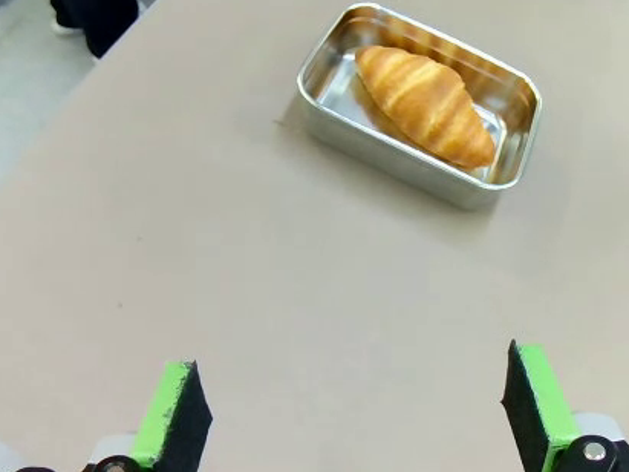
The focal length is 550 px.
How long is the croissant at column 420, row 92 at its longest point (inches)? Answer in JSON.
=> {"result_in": 5.6}
